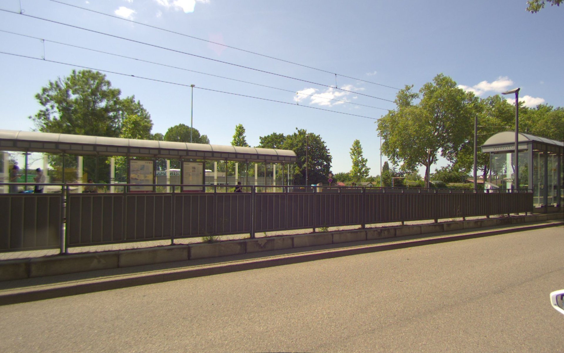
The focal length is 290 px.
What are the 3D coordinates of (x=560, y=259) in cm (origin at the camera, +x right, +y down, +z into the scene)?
(575, 162, 601)

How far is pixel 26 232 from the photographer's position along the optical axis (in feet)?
12.6

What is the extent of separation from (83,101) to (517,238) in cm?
4669

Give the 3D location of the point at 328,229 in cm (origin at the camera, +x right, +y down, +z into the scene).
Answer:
(103, 112, 670)

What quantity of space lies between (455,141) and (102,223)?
49795 millimetres

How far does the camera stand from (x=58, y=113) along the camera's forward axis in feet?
130

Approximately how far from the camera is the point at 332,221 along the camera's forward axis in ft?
21.1

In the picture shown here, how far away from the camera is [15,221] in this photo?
12.3 feet

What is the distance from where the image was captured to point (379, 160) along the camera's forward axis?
46224mm

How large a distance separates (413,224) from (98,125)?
49.1 m

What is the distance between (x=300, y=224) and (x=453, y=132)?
46.7 metres

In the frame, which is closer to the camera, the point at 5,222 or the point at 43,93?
the point at 5,222

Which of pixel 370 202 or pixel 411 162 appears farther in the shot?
pixel 411 162

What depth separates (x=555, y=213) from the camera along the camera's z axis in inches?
485

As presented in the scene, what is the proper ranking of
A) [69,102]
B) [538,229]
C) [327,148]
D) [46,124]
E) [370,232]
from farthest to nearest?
[327,148], [46,124], [69,102], [538,229], [370,232]

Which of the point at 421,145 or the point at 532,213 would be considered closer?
the point at 532,213

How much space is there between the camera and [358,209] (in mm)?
6823

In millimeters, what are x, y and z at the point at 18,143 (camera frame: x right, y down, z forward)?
(-11068, -1408, 12025)

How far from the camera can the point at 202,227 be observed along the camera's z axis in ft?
16.3

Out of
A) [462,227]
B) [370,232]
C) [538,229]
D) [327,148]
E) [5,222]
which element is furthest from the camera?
[327,148]

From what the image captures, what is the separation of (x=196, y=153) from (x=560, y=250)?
1460 centimetres

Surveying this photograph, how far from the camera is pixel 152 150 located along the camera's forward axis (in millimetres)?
14610

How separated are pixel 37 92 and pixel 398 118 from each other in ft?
167
